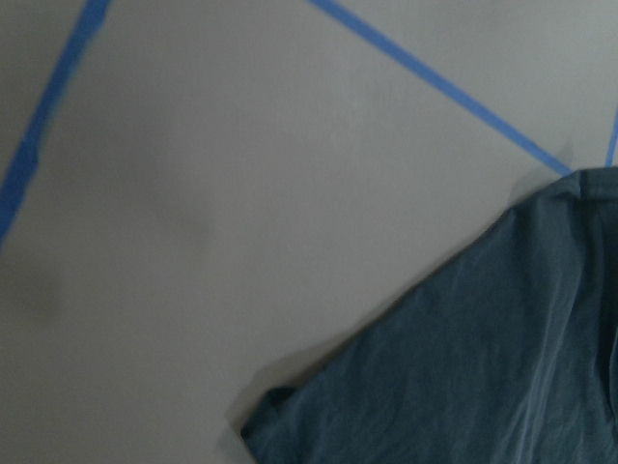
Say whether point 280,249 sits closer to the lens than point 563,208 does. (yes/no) yes
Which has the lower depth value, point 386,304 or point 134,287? point 134,287
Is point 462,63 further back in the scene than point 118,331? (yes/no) yes
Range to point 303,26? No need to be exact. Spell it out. twenty-five centimetres
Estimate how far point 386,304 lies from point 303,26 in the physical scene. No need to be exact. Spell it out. seventeen centimetres
